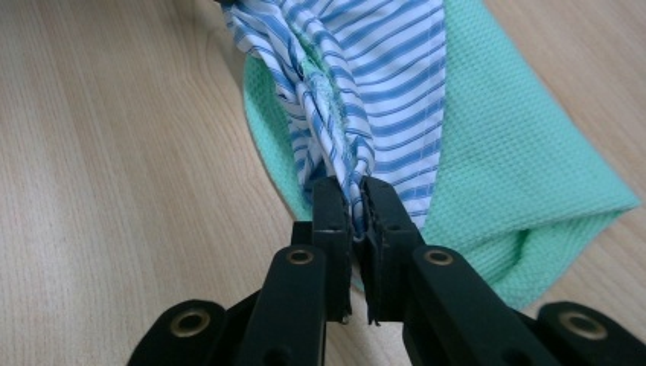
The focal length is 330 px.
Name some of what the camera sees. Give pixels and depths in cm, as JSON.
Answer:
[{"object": "green cloth", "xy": [503, 176], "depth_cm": 13.3}]

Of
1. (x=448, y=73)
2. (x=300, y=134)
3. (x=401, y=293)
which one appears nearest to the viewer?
(x=401, y=293)

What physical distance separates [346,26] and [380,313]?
0.12 meters

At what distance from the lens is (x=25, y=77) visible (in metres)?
0.15

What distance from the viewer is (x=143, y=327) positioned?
12.2 centimetres

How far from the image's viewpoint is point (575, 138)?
0.14 meters

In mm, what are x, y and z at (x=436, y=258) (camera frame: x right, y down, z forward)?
(24, 16, 70)

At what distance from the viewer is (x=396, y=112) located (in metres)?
0.13

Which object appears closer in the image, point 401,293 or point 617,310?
point 401,293

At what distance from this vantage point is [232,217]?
0.450 feet

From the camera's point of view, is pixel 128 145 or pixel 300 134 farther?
pixel 128 145

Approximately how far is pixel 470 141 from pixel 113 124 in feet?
0.52

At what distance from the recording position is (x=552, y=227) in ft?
0.43

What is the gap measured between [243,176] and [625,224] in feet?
0.54

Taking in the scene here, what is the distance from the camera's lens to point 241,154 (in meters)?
0.15

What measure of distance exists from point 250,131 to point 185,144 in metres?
0.03

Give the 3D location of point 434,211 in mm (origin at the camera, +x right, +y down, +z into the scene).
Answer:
(39, 10, 115)

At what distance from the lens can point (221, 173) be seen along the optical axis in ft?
0.47
